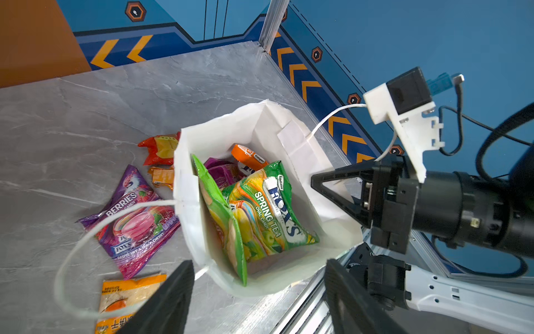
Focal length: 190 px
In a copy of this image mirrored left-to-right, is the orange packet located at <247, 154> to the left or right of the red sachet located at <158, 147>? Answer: Left
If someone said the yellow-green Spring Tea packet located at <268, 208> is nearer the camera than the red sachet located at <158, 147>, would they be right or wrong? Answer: Right
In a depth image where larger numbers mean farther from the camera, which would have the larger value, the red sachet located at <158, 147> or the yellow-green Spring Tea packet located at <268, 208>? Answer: The red sachet
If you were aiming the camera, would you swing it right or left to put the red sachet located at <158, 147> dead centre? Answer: Left
